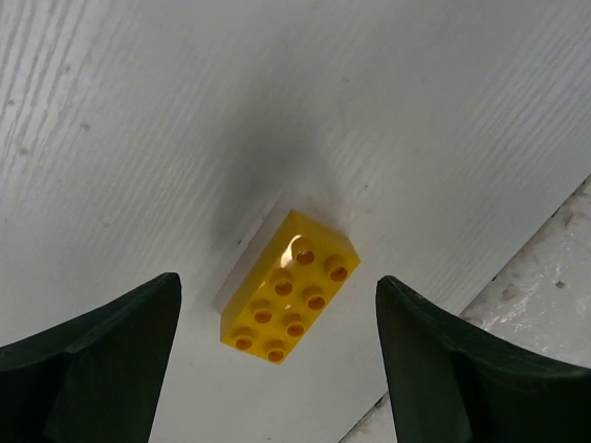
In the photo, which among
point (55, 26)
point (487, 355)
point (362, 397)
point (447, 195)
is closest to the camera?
point (487, 355)

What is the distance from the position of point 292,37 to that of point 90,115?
0.077m

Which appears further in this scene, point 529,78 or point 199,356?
point 199,356

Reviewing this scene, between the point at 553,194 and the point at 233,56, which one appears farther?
the point at 553,194

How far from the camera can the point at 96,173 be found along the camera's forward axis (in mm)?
154

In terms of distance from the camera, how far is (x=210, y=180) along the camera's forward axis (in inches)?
6.38

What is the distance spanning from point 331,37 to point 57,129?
0.103 meters

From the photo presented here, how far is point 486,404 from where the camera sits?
0.064 m

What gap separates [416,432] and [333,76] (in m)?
0.119

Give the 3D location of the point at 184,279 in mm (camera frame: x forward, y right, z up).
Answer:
(180, -49, -26)

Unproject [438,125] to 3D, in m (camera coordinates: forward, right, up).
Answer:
(0.166, 0.057, 0.039)

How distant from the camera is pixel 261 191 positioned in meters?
0.167

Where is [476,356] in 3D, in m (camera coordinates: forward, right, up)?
(0.075, 0.034, -0.025)

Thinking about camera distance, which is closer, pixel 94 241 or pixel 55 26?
pixel 55 26

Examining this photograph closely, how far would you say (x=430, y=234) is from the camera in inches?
7.42

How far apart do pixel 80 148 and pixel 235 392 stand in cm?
14.3

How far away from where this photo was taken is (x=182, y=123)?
15.1 centimetres

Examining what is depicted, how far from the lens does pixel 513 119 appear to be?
17.0cm

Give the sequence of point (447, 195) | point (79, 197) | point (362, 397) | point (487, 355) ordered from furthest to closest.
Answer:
point (362, 397) → point (447, 195) → point (79, 197) → point (487, 355)

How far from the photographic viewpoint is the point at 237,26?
0.140 metres

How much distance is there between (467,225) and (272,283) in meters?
0.096

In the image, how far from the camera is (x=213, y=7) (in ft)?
0.449

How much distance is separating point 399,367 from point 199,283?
10.0 cm
